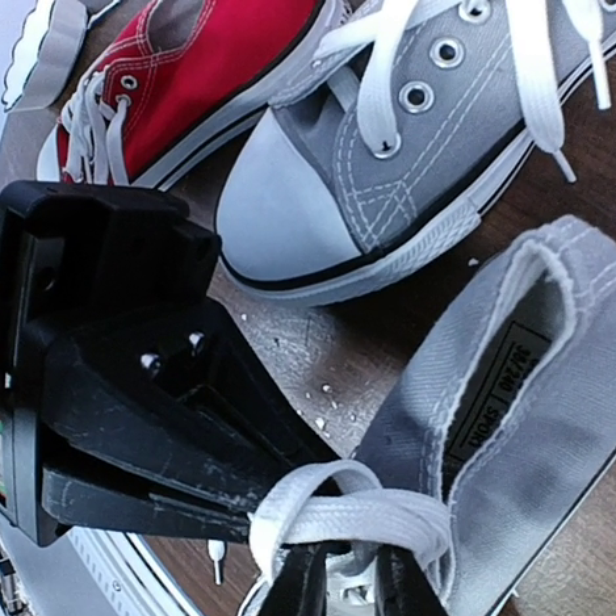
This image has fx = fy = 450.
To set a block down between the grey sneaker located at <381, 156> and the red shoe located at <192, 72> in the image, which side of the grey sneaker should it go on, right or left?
Left
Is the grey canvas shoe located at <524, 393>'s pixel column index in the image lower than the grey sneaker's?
No
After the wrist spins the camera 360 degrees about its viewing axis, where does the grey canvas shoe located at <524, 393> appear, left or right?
Right
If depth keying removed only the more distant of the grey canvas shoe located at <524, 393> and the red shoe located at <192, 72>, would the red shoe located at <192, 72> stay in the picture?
No
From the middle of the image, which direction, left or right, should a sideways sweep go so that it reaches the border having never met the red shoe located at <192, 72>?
Right
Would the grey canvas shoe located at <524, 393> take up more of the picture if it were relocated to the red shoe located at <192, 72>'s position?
No
